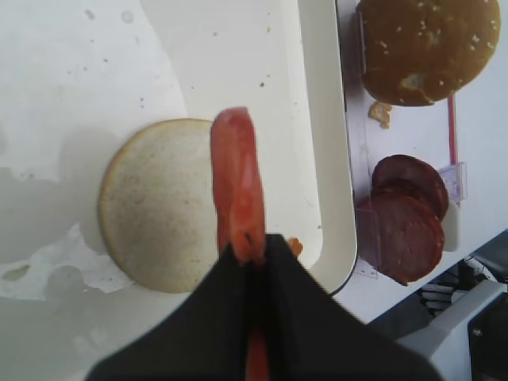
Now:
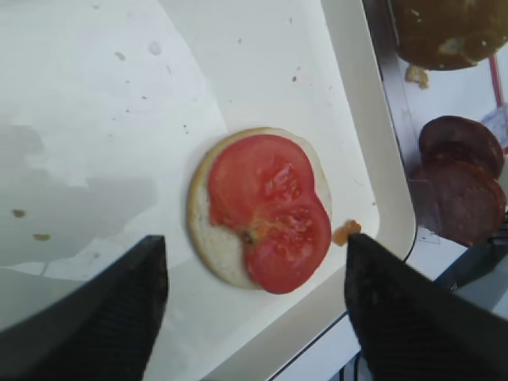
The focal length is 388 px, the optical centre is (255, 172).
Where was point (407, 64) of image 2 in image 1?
[372, 100]
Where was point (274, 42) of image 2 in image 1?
[248, 44]
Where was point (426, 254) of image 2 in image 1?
[362, 289]
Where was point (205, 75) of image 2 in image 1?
[174, 56]
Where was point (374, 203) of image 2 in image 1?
[319, 226]
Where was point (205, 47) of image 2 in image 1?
[179, 29]
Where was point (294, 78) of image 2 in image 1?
[262, 84]
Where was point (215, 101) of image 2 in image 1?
[178, 84]
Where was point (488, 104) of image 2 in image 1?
[444, 158]
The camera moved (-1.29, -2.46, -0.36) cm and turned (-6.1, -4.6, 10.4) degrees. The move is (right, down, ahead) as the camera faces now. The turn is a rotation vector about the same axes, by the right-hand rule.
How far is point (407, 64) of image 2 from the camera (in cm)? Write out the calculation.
Same point in image 1: (372, 100)
Lens distortion: small
Corrected for the turn = (372, 100) rotated by (6.1, 4.6, -10.4) degrees = (391, 30)
Disparity in y = 30 - 64 = -34 px
Pixels from centre = 30 - 172 = -142 px
Depth = (focal length × move down - pixels from centre × move ahead) / disparity = (388 × (-2.46) - (-142) × (-0.36)) / (-34) = (-954.48 - 51.12) / (-34) = -1005.6 / (-34) = 29.6 cm
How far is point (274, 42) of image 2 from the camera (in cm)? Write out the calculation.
Same point in image 1: (248, 44)
Lens distortion: small
Corrected for the turn = (248, 44) rotated by (6.1, 4.6, -10.4) degrees = (252, -3)
Disparity in y = -3 - 42 = -45 px
Pixels from centre = -3 - 172 = -175 px
Depth = (focal length × move down - pixels from centre × move ahead) / disparity = (388 × (-2.46) - (-175) × (-0.36)) / (-45) = (-954.48 - 63) / (-45) = -1017.48 / (-45) = 22.6 cm
